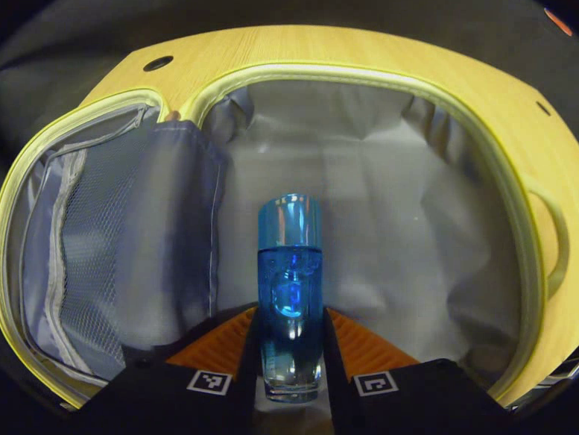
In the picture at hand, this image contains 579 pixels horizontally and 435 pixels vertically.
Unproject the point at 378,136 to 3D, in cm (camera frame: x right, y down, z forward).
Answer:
(8.3, -8.6, 20.2)

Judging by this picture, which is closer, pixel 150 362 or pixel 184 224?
pixel 150 362

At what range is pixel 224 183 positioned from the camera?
0.174m

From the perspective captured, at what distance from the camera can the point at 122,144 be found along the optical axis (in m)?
0.162

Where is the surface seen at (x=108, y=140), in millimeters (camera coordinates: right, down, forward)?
(-171, -80, 165)

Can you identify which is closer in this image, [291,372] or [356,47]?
[291,372]

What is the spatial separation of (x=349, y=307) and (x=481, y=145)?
17.7 cm

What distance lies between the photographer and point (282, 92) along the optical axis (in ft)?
0.539

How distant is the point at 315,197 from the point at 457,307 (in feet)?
0.501

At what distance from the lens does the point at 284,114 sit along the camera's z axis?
0.183 meters

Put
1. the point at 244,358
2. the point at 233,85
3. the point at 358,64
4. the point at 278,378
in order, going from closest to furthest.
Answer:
the point at 244,358 → the point at 278,378 → the point at 233,85 → the point at 358,64

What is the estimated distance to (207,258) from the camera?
5.43 inches

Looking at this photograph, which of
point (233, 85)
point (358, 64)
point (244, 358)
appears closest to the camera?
point (244, 358)

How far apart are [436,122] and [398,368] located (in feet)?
0.702

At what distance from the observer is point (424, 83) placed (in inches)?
5.81

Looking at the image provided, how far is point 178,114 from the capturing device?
5.09 inches

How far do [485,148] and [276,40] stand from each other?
1.242ft

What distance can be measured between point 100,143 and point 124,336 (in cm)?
19.6

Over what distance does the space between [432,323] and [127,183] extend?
0.257 metres

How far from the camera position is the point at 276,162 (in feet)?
0.617

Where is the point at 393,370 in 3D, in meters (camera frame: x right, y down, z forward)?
(0.038, 0.065, 0.065)

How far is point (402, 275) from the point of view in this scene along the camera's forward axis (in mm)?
156

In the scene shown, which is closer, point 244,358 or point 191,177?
point 244,358
